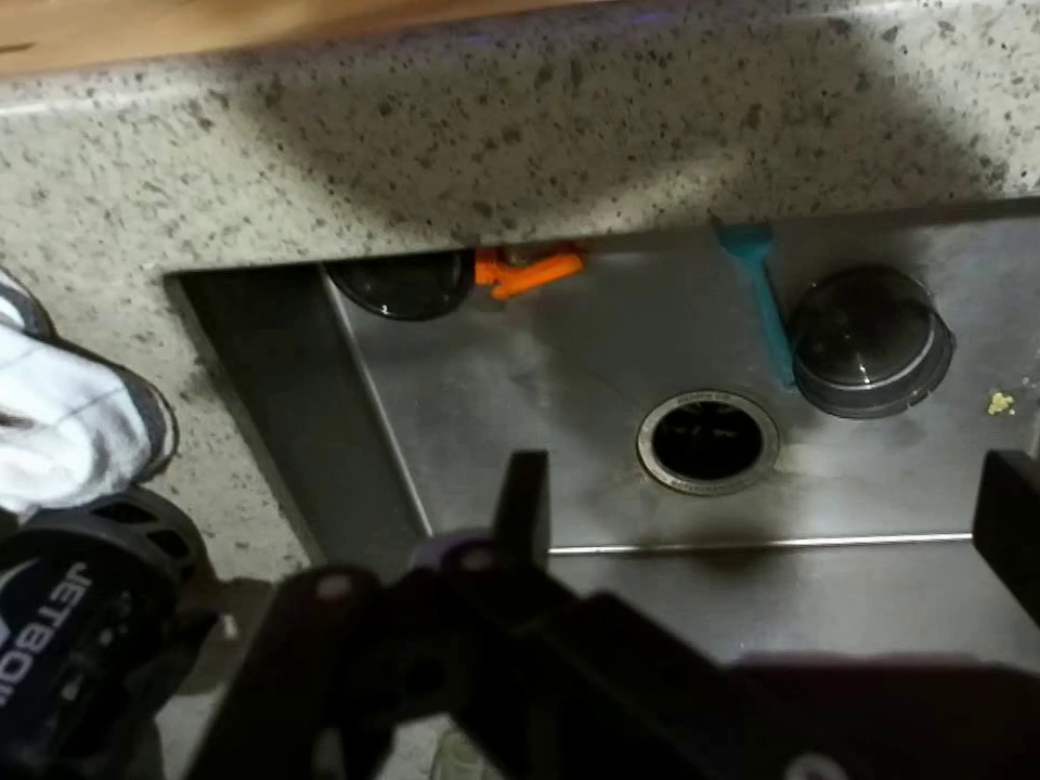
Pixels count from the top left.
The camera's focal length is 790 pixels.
I'm about to grab the round container located at (866,341). How wide is it? Just about 10.5cm.
What's the camera depth reading for the teal utensil located at (764,303)? It's about 55.8cm away.
between the mug located at (31,639) and the round container located at (866,341) which is further from camera The round container is farther.
Please report the distance between the lens and the sink located at (519,390). Its depth is about 62.7cm.
